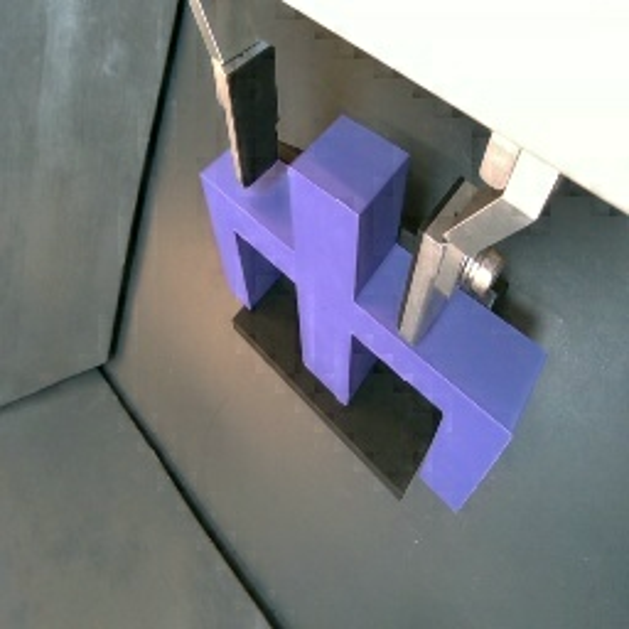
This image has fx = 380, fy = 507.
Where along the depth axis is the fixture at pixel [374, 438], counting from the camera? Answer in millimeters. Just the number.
192
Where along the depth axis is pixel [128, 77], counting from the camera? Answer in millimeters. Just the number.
287
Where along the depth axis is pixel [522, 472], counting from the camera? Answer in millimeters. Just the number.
186
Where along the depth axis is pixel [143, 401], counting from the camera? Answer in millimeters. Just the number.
350
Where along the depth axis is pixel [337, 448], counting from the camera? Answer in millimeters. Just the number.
241
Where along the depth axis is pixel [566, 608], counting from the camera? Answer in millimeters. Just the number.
180
